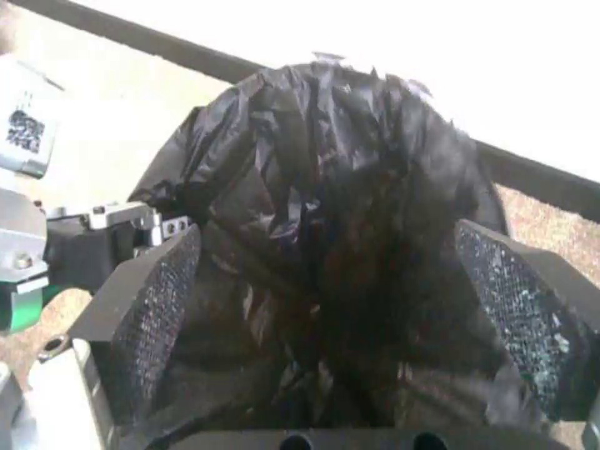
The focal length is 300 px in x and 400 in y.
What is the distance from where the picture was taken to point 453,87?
1.571 feet

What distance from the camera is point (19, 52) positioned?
2.365 ft

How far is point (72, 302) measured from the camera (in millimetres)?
509

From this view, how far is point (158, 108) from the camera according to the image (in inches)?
25.24

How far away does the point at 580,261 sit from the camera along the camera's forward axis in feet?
1.574

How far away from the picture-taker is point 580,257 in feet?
1.580

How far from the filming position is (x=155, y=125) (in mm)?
625

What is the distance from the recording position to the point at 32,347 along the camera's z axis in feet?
1.581

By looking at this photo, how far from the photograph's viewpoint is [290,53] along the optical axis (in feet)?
1.814
